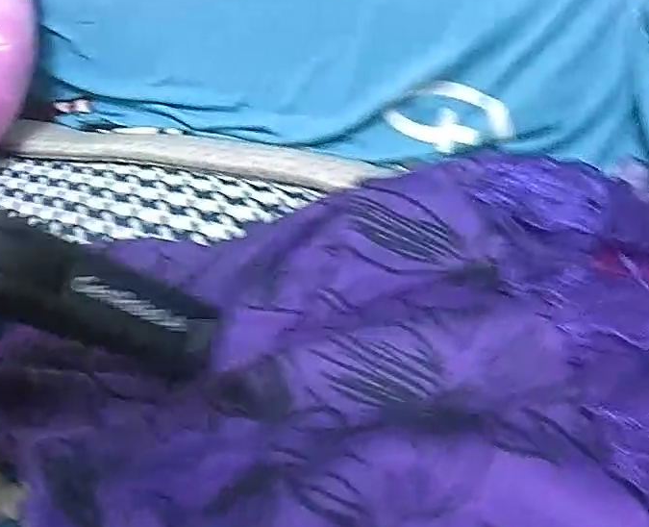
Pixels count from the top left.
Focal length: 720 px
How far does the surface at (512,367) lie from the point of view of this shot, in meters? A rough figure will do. 0.22m.
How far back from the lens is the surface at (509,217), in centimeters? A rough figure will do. 31cm.
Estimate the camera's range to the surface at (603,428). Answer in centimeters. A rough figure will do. 20cm.
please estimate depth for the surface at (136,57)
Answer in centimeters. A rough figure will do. 51cm.
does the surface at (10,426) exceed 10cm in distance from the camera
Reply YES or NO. YES.
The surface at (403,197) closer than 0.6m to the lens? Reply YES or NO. YES.
